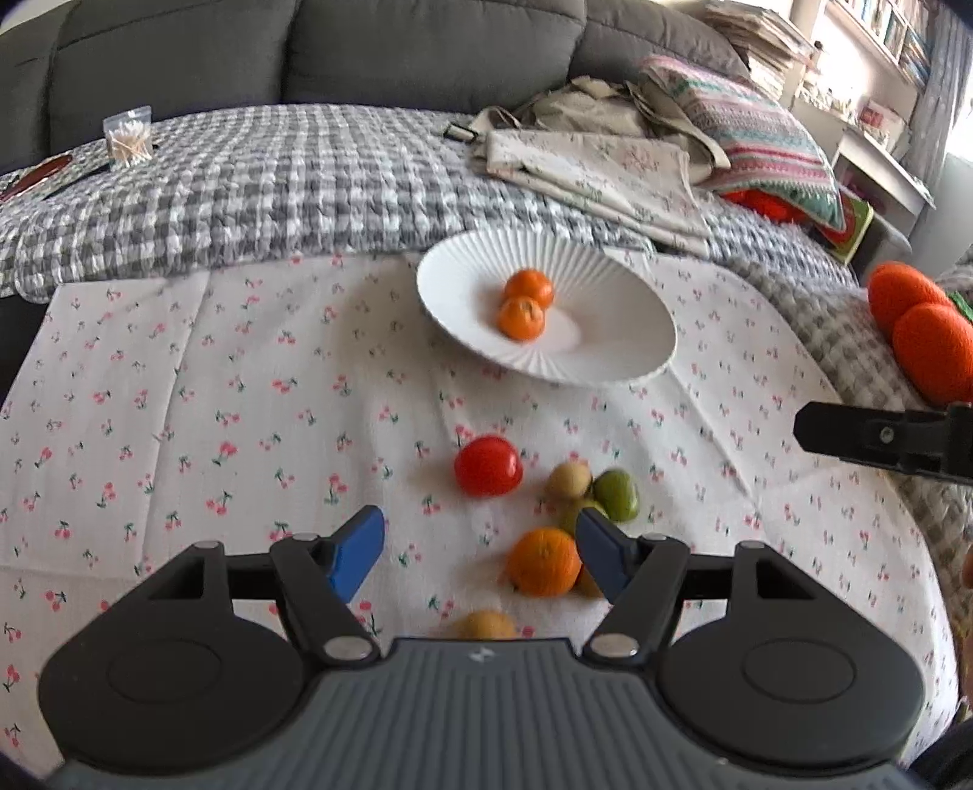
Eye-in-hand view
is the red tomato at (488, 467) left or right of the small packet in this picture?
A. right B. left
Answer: A
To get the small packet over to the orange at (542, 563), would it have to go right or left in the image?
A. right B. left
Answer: A
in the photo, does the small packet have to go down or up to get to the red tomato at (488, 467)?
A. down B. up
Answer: A
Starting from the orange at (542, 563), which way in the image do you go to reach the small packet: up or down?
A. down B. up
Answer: B
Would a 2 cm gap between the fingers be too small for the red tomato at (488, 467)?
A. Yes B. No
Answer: A
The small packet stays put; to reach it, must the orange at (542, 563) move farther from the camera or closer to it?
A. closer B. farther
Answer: B
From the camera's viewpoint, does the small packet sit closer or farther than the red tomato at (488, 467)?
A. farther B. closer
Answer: A
